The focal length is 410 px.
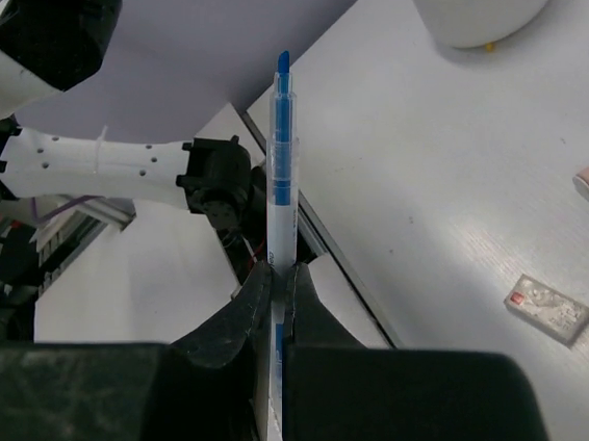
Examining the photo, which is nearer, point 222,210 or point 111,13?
point 111,13

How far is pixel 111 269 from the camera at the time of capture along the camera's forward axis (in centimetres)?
74.5

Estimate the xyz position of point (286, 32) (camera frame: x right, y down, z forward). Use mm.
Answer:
(-13, -323, 699)

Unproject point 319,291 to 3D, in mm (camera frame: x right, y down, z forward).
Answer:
(29, 80, 459)

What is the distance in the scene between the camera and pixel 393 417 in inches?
1.18

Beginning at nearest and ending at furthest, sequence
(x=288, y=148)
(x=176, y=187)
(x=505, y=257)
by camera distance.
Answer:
(x=288, y=148) < (x=505, y=257) < (x=176, y=187)

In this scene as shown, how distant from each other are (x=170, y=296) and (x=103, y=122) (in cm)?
31.8

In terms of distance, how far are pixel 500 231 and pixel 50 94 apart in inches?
16.04

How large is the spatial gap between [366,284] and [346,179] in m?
0.145

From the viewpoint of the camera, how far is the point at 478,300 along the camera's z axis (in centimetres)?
36.6

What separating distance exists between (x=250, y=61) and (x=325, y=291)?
451 millimetres

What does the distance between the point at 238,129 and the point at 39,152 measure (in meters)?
0.324

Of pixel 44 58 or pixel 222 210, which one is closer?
pixel 44 58

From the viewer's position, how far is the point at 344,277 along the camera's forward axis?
45.4 cm

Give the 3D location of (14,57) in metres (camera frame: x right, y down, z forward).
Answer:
(-0.201, -0.117, 0.291)

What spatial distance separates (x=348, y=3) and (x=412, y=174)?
404 millimetres

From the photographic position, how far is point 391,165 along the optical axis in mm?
486

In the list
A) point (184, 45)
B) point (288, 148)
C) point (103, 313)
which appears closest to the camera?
point (288, 148)

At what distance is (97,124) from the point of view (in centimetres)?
68.4

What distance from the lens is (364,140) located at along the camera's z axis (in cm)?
52.8

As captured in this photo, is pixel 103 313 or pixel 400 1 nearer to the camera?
pixel 400 1

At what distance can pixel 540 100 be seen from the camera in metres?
0.411

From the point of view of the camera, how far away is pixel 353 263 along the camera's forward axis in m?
0.459
